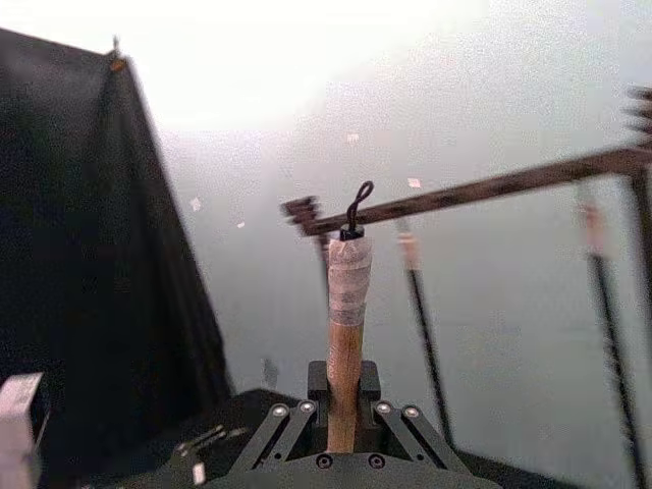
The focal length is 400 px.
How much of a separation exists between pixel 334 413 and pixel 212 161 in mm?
771

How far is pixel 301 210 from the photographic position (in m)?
0.393

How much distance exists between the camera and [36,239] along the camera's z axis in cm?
83.8

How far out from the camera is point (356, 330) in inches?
5.27

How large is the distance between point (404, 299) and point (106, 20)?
3.465 feet

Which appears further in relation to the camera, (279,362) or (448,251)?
(279,362)

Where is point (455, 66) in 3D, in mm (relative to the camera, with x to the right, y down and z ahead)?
(141, -191, 426)

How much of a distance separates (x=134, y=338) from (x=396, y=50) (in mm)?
833

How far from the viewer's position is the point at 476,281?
463 millimetres

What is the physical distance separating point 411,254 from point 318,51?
39.2 centimetres

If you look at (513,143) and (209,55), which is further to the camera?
(209,55)

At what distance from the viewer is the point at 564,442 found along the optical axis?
1.400 ft

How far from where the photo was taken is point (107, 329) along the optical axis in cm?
89.9

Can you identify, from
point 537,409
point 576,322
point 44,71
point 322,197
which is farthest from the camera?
point 44,71

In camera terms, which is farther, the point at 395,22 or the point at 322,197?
the point at 322,197

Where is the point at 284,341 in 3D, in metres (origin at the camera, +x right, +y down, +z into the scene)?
(-0.078, 0.193, 0.798)

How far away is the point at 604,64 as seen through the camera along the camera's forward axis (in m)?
0.332

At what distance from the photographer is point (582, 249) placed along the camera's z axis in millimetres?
374

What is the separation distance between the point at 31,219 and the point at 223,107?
479 mm

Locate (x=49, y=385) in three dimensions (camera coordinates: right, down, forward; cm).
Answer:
(-56.5, 29.0, 81.9)

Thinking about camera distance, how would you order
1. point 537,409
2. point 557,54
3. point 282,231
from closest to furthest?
point 557,54 < point 537,409 < point 282,231

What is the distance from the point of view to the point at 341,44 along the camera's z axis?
1.735ft

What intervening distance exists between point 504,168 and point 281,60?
1.269ft
